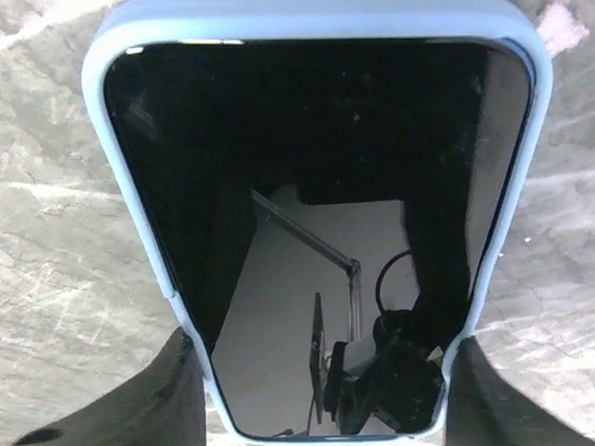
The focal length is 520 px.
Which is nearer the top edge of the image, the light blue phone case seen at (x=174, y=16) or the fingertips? The light blue phone case seen at (x=174, y=16)
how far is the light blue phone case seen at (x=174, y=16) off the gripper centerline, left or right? Left by 0.9 in
